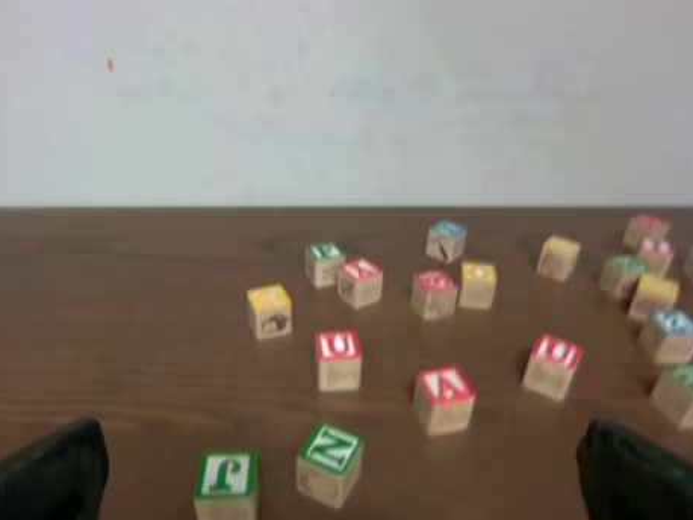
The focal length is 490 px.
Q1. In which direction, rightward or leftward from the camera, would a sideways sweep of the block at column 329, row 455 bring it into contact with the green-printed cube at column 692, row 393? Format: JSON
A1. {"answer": "rightward"}

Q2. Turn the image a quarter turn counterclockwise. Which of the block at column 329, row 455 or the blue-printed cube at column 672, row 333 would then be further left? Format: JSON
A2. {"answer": "the blue-printed cube"}

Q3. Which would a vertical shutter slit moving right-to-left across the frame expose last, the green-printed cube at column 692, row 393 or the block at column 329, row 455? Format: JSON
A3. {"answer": "the block"}

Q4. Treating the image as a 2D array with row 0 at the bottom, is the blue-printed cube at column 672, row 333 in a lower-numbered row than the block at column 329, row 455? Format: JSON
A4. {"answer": "no"}

